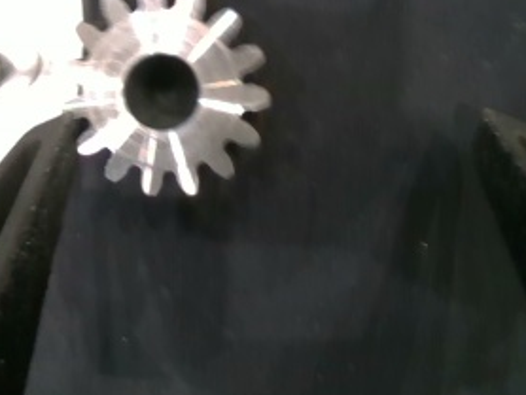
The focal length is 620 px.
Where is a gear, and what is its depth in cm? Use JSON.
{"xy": [192, 93], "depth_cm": 12.4}
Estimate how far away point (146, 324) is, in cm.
16.0
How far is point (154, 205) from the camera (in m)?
0.151
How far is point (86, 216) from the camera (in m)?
0.154
